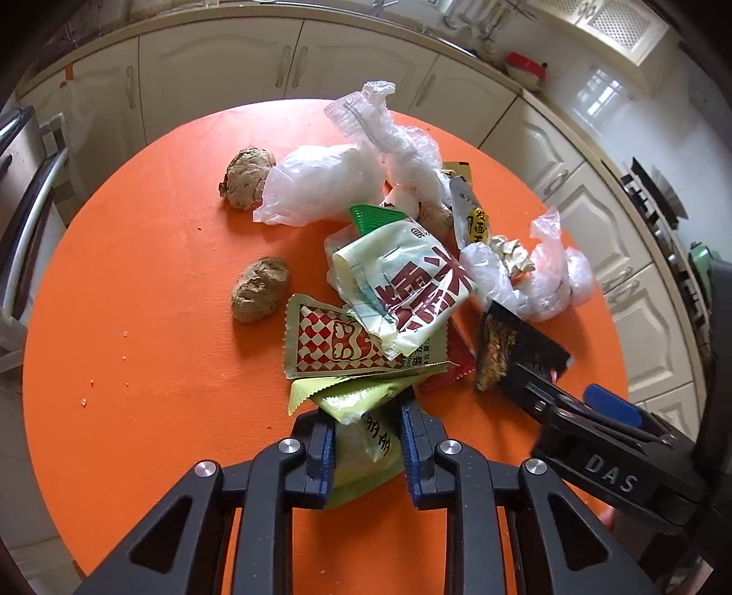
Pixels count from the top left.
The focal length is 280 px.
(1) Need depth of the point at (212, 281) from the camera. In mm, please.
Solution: I'd estimate 170 mm.
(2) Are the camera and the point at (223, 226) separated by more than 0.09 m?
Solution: yes
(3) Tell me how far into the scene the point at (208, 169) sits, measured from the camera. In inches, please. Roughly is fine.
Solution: About 8 in from the camera.
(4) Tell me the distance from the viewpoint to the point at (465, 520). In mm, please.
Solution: 50 mm from the camera.
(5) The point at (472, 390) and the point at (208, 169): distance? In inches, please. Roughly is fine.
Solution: Roughly 12 in in a straight line.
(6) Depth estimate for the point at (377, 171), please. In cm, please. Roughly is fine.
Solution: It's roughly 19 cm from the lens.
